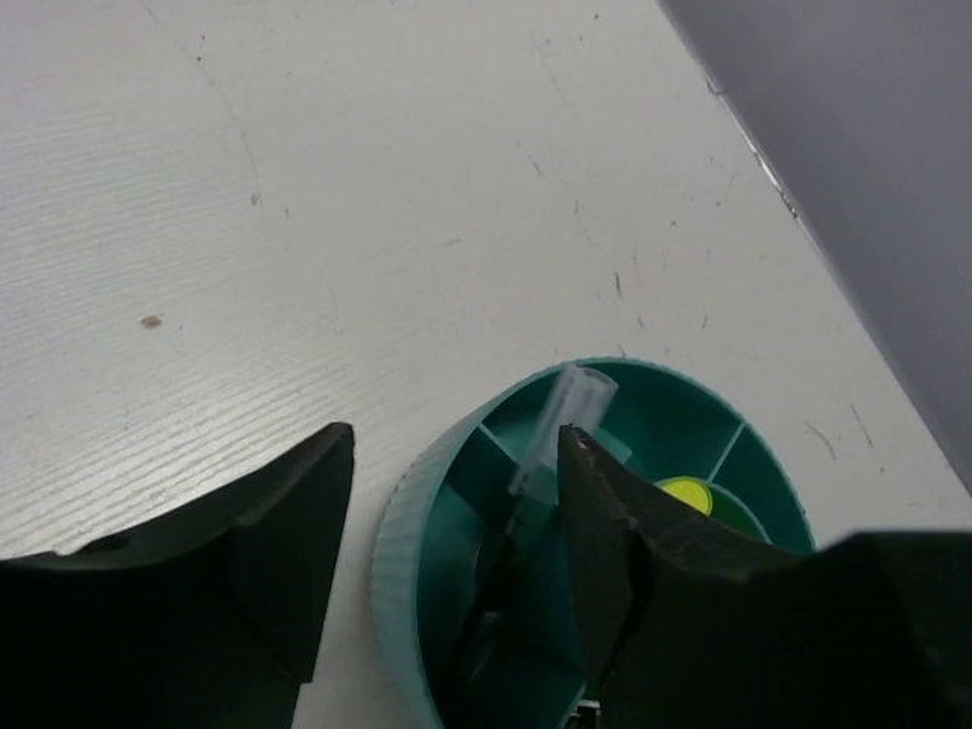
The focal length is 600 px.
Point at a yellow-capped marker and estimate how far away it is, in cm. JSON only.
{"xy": [696, 486], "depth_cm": 16.4}
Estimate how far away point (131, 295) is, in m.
0.24
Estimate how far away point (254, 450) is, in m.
0.24
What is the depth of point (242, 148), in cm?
28.0
